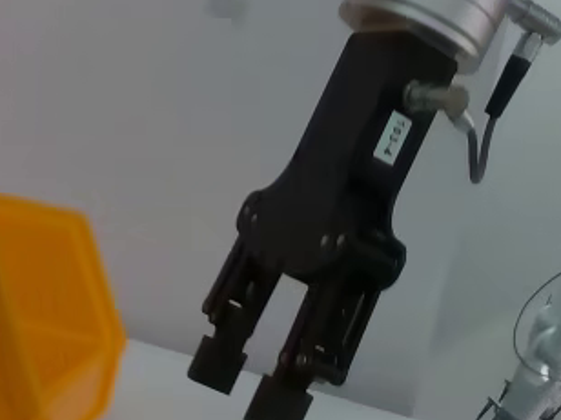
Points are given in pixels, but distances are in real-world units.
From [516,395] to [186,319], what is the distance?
122.9 centimetres

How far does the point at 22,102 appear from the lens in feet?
2.809

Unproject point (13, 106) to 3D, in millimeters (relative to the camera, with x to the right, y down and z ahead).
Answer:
(-208, -81, 857)

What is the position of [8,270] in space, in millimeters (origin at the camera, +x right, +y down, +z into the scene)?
(-140, 31, 563)

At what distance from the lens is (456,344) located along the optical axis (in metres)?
2.570

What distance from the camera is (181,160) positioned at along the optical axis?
844 mm

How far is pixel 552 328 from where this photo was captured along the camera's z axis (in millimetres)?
1934

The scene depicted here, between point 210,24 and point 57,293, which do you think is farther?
point 210,24

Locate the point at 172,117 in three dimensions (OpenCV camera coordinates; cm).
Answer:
(-8.2, -7.1, 84.1)

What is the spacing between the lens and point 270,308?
847 millimetres

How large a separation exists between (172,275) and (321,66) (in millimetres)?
197

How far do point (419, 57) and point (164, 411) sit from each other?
28.4 cm

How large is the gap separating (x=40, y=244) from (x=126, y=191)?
0.295 metres

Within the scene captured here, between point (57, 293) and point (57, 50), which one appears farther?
point (57, 50)

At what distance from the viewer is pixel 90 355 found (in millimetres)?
544

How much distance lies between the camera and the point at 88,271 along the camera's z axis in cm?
55.9

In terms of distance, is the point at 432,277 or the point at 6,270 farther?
the point at 432,277

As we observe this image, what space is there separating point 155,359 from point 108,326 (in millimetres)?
227

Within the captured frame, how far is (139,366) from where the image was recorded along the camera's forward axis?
0.752 m

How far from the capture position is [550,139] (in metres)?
2.492

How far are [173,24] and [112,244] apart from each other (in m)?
0.176
